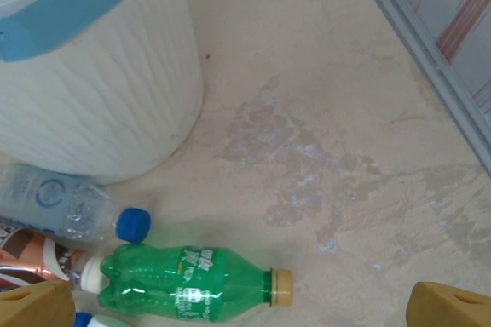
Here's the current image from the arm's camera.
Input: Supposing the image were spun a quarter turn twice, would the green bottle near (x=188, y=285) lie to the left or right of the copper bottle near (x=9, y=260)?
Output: Left
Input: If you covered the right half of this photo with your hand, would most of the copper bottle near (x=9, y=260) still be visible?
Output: Yes
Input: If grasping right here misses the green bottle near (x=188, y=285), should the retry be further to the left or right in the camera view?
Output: Left
